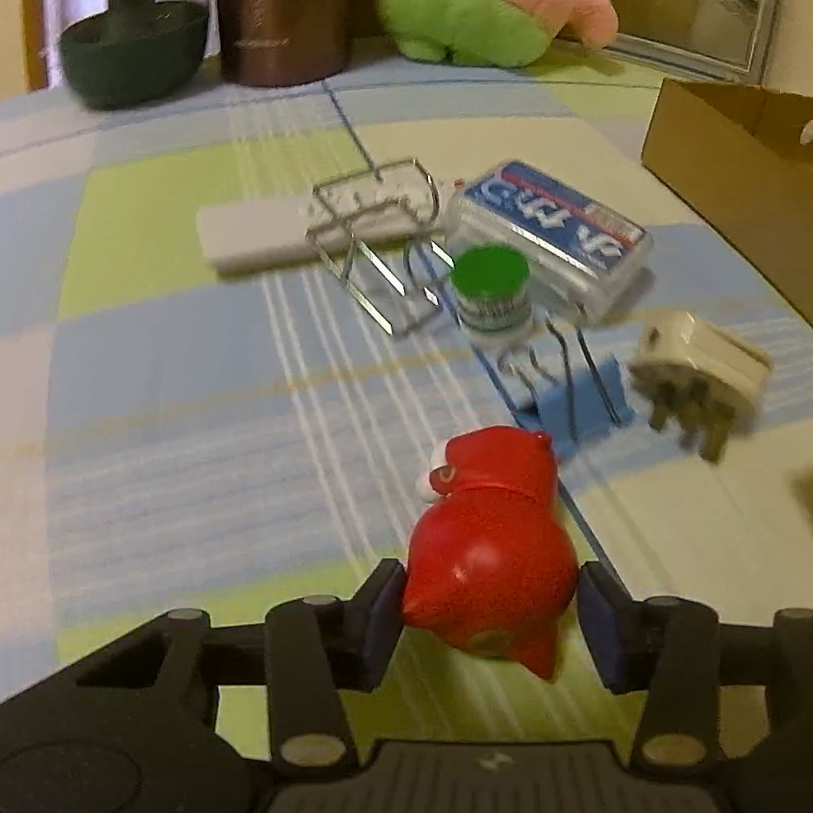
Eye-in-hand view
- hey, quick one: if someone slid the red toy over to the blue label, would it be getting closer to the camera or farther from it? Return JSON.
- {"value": "farther"}
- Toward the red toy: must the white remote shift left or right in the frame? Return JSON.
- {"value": "right"}
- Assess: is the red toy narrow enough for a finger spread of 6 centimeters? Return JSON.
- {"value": true}
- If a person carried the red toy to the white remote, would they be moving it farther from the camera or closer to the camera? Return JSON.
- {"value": "farther"}
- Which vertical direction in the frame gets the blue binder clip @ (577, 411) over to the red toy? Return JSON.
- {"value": "down"}
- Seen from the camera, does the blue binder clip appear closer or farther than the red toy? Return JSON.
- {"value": "farther"}
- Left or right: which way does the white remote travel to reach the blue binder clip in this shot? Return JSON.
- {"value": "right"}
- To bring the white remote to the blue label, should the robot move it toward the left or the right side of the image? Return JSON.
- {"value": "right"}
